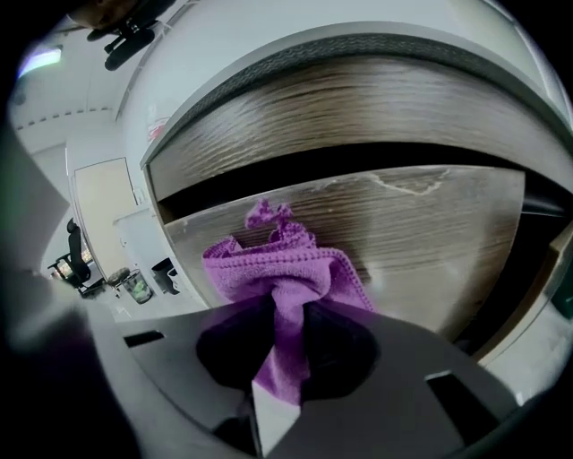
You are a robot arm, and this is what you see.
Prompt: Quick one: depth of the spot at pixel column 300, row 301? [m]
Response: Approximately 0.092m.

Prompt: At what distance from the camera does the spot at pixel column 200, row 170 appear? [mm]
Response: About 88mm from the camera.

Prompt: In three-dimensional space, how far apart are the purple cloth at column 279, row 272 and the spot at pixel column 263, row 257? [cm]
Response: About 1.5cm apart.

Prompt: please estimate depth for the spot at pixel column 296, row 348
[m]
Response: Close to 0.086m.

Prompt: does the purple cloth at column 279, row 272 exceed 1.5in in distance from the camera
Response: Yes.

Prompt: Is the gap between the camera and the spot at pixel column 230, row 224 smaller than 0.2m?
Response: Yes.

